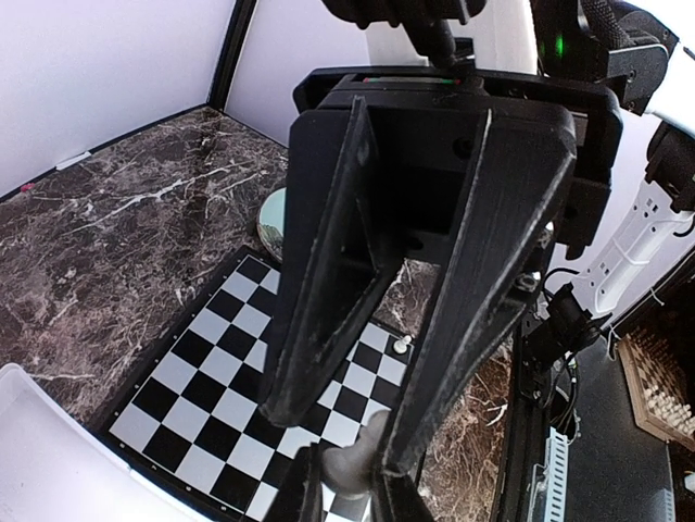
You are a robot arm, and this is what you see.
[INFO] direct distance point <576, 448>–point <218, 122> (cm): 82.3
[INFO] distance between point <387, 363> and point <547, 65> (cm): 33.4
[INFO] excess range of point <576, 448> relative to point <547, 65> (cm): 27.9
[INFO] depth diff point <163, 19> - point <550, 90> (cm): 38.6
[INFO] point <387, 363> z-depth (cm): 40.3
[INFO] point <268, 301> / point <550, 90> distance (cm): 35.7
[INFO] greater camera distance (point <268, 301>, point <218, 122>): point <218, 122>
